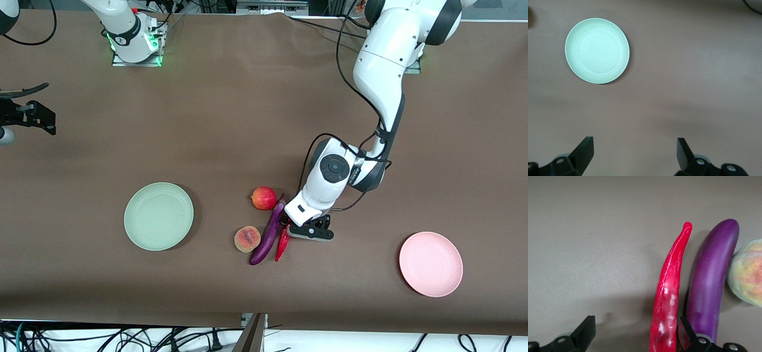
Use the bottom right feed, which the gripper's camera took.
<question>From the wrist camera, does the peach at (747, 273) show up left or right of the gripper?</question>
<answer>right</answer>
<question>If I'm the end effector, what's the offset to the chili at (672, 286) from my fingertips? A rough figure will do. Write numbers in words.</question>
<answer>four centimetres right, four centimetres up, zero centimetres forward</answer>
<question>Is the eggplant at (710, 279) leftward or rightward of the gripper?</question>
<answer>right</answer>
